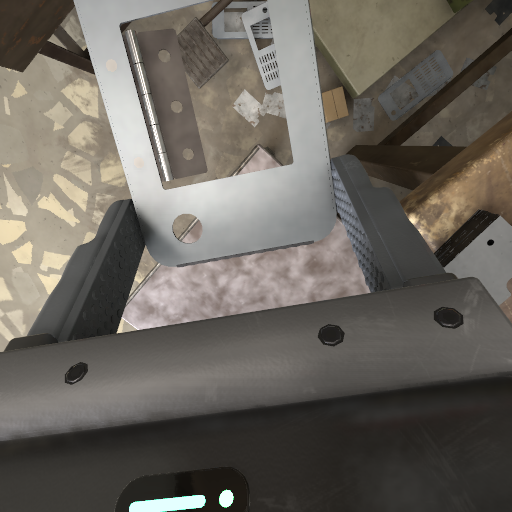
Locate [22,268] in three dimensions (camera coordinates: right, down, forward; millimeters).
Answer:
(-826, 44, 1217)

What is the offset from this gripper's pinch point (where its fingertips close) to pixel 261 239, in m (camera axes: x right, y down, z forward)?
(0.012, 0.019, -0.002)

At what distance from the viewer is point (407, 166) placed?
0.544 m

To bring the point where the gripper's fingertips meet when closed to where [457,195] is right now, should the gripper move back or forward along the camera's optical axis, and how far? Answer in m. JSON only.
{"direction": "forward", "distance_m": 0.177}

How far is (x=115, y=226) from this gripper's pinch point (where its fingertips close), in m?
0.050

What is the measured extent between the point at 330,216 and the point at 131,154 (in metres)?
0.087

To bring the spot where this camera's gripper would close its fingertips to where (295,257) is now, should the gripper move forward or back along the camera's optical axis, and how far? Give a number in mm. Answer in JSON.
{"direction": "forward", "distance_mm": 341}

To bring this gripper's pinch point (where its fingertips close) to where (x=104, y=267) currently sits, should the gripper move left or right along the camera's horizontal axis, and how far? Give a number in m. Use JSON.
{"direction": "left", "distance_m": 0.042}

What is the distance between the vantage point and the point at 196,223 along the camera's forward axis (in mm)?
485

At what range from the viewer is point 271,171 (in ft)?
0.464

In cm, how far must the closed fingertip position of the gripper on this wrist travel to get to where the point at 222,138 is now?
95.9

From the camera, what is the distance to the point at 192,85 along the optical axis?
3.300 ft

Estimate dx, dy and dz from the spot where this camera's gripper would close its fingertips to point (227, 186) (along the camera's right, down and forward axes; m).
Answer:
(-0.002, -0.003, -0.008)

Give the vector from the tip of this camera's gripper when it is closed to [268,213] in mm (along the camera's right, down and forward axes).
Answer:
(15, 8, -6)

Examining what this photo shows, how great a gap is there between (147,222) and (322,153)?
0.080 metres

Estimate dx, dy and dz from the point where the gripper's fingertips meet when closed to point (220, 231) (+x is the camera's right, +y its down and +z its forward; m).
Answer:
(-0.006, 0.015, -0.002)

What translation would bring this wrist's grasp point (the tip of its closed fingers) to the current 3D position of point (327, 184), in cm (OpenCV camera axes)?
(3.9, -0.4, -1.0)

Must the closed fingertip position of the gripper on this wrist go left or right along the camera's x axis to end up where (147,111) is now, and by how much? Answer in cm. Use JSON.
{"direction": "left", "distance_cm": 3.3}

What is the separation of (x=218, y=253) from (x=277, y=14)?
9.4cm

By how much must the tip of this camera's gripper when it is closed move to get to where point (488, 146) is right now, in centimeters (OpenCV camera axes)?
(22.9, -7.7, 17.2)
